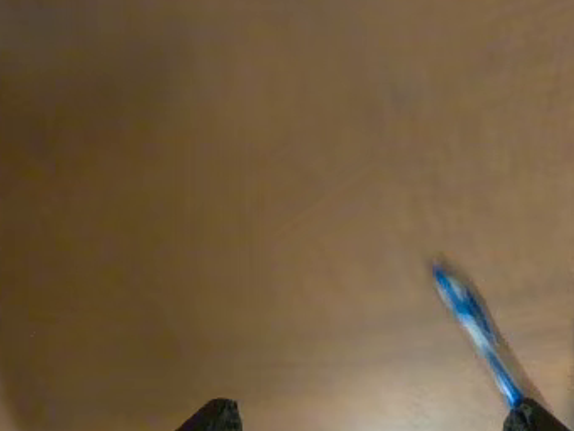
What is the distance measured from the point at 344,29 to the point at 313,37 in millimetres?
22

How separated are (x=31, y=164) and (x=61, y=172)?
3.9cm

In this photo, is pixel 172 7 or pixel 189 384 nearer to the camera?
pixel 172 7

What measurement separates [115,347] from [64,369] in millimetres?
73

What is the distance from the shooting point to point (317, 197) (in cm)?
37.3

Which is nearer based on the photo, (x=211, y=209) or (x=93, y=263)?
(x=211, y=209)

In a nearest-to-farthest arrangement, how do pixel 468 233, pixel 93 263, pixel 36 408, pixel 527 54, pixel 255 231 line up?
1. pixel 527 54
2. pixel 468 233
3. pixel 255 231
4. pixel 93 263
5. pixel 36 408

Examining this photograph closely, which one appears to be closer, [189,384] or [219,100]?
[219,100]

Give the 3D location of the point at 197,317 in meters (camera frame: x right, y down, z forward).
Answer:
(-0.068, 0.080, 0.442)

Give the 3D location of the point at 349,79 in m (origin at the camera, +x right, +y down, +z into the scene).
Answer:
(0.041, -0.087, 0.351)

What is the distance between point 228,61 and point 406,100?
137 millimetres

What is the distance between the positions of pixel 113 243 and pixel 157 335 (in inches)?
3.35

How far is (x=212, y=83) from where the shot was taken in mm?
409

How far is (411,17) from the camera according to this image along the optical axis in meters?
0.325

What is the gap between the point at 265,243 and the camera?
40.0 cm

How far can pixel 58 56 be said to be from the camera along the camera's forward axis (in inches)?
19.34

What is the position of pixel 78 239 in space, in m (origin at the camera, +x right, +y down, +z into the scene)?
(-0.176, 0.022, 0.505)

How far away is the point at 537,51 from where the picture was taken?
0.944ft

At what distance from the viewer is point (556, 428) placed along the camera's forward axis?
7.3cm

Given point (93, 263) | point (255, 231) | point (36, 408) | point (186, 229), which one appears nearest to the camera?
point (255, 231)

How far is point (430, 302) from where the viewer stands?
33.7 centimetres

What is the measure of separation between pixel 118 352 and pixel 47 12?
0.289 m

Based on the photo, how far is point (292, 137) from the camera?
0.379 meters
